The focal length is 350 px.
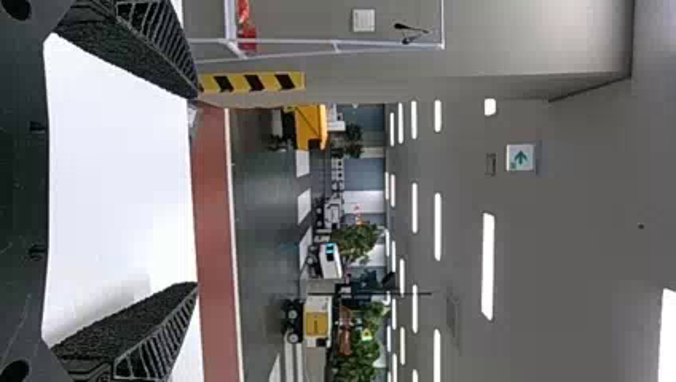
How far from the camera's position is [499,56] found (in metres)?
1.999

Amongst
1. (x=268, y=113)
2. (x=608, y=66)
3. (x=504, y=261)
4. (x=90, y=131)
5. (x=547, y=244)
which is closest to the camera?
(x=90, y=131)

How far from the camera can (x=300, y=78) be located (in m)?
2.077

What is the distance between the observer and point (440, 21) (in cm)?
199.4

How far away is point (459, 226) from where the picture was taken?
528.3 cm

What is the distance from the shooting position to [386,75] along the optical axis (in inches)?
80.36

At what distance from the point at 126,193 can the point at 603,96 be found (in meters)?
2.715

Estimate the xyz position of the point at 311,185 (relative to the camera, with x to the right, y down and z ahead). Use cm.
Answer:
(-69.4, -10.8, 905.3)

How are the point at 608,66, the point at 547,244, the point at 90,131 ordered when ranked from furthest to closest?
the point at 547,244, the point at 608,66, the point at 90,131

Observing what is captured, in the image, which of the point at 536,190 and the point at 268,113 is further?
the point at 268,113

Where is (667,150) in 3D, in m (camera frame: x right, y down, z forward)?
(1.689, -0.201, 1.756)

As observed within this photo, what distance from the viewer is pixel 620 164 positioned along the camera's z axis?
206.0 cm

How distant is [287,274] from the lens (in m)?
5.710

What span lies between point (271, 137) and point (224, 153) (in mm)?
1879

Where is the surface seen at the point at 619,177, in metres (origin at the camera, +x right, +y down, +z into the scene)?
(1.713, -0.074, 2.081)

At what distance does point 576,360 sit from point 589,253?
829mm

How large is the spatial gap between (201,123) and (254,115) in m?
1.422

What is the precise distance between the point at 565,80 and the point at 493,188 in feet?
6.546

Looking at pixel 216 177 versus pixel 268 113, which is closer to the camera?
pixel 216 177

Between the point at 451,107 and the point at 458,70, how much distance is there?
12.561ft

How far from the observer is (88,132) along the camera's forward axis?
14.08 inches

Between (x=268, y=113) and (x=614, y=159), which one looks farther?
(x=268, y=113)

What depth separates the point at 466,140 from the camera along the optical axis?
4.921m
